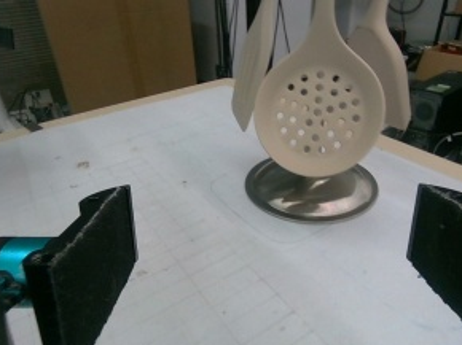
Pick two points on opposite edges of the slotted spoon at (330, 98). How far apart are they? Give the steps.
Real span: about 9.9 cm
Endpoints: (279, 65), (380, 131)
Span in pixels = sqrt((380 - 279)^2 + (131 - 65)^2) = 121 px
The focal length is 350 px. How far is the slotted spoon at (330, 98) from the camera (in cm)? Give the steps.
Depth = focal length * real span / span in pixels = 350 * 9.9 / 121 = 28.6 cm
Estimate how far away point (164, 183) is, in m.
0.415
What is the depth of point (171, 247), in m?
0.319
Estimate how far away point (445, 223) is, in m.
0.083
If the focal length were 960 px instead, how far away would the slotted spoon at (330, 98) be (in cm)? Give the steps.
Depth = focal length * real span / span in pixels = 960 * 9.9 / 121 = 78.5 cm
